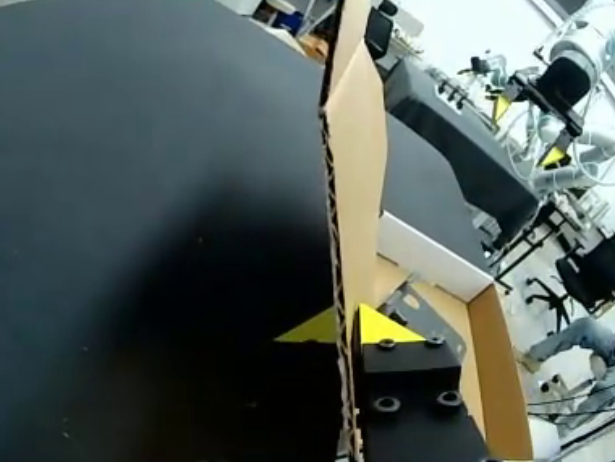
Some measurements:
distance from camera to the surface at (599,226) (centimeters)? Roughly 442.6 centimeters.
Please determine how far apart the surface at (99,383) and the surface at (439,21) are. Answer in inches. Roughly 195.0 inches.
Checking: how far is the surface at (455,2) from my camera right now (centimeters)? The camera is 351.9 centimeters from the surface at (455,2).
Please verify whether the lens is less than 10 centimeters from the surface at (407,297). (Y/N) N
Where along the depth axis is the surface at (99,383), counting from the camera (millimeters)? The surface at (99,383) sits about 120 millimeters away.
